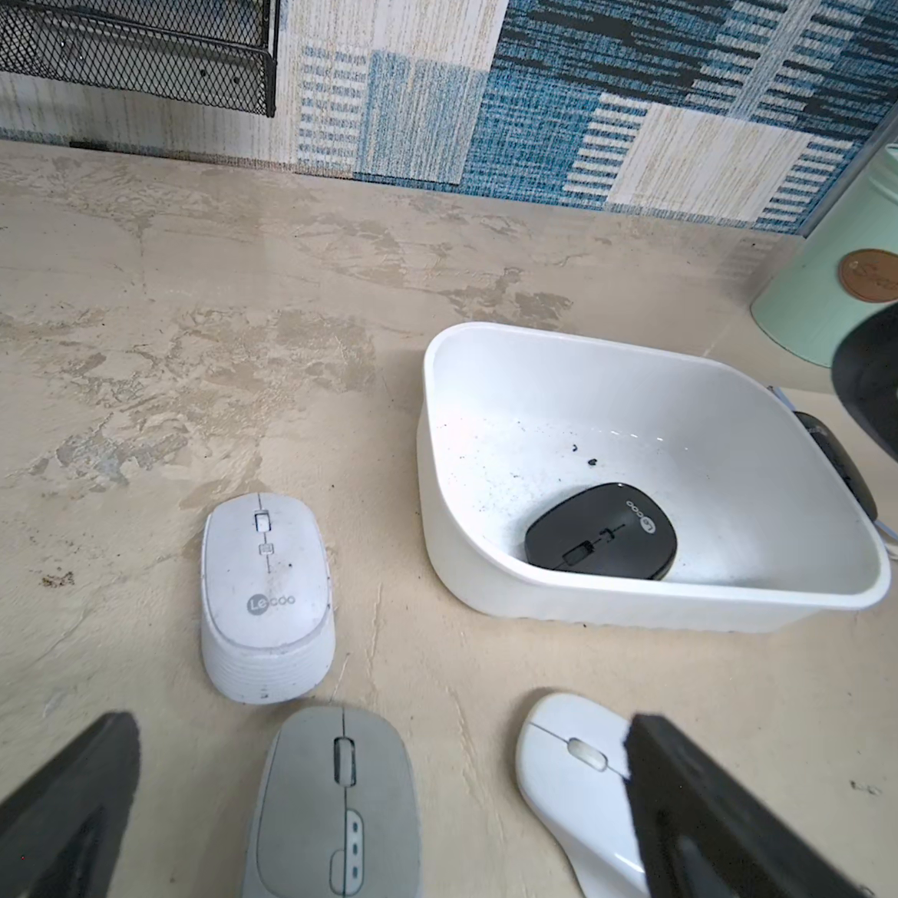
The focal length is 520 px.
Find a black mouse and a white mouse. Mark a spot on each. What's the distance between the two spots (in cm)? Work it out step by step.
Black mouse: at (608, 532), depth: about 27.3 cm
White mouse: at (265, 564), depth: about 22.9 cm
Difference across the image: about 17.1 cm
Depth difference = 27.3 - 22.9 = 4.4 cm
Straight-line distance = sqrt(difference across the image^2 + depth difference^2) = sqrt(17.1^2 + 4.4^2) = 17.7 cm
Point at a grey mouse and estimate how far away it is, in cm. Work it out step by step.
Pixel: (337, 827)
Opposite edges: (255, 813), (417, 813)
Span in pixels = 417 - 255 = 162 px
True span: about 5.6 cm
Depth = focal length * true span / span in pixels = 520 * 5.6 / 162 = 18.0 cm
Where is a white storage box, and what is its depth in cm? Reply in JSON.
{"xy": [536, 404], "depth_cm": 34.8}
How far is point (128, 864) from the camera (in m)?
0.18
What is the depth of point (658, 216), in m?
0.66
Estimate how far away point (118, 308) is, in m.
0.35
